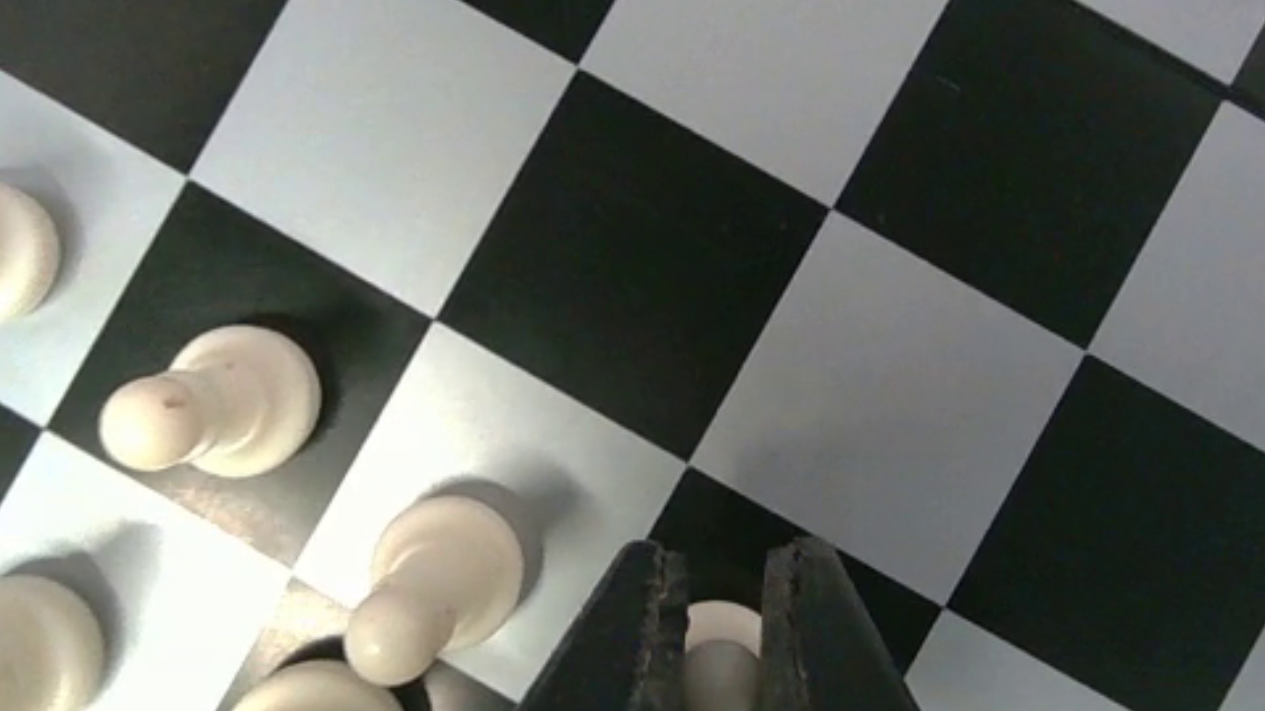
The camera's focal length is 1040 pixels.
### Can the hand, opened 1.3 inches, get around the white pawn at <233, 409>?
Yes.

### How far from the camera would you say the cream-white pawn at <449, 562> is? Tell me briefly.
Roughly 4.0 inches from the viewpoint.

